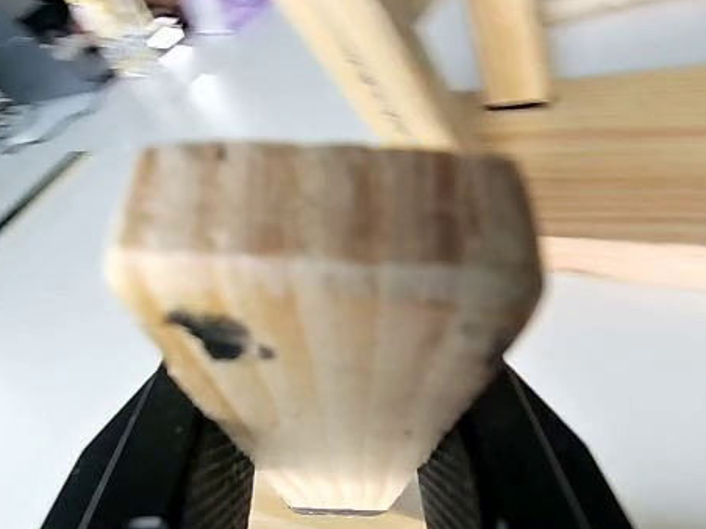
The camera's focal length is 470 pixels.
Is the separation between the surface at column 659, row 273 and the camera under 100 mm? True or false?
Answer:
false
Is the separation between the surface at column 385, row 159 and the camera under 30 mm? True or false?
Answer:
false
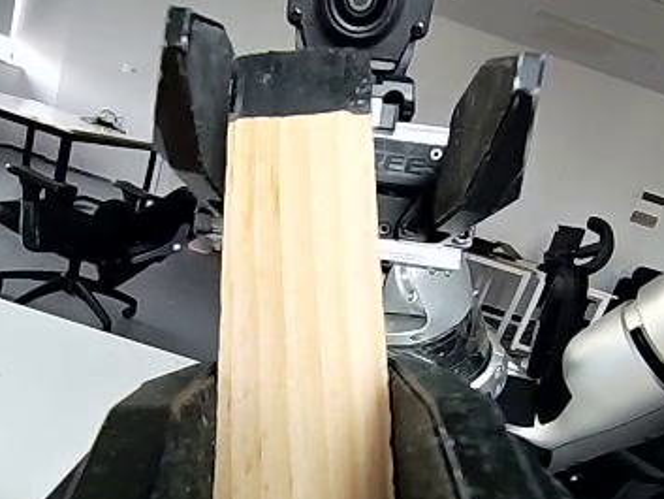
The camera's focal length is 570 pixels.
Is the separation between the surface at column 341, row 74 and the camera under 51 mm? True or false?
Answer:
false
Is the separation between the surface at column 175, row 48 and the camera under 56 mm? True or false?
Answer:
false
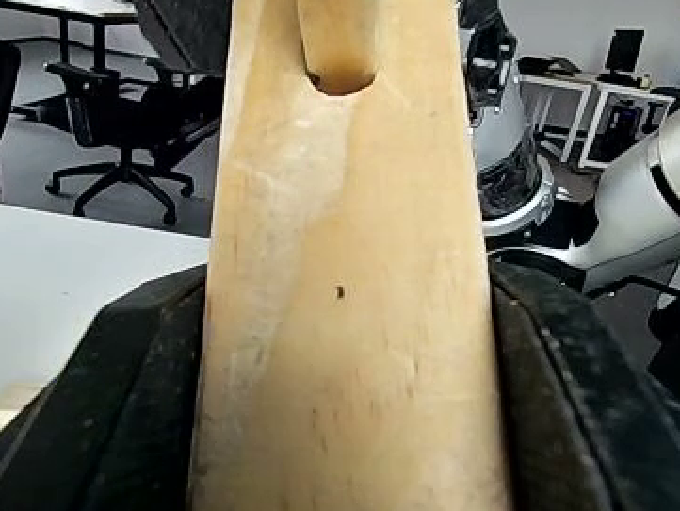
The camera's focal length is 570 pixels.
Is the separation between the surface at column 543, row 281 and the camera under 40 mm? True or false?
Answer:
false
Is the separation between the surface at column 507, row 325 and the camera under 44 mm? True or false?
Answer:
false
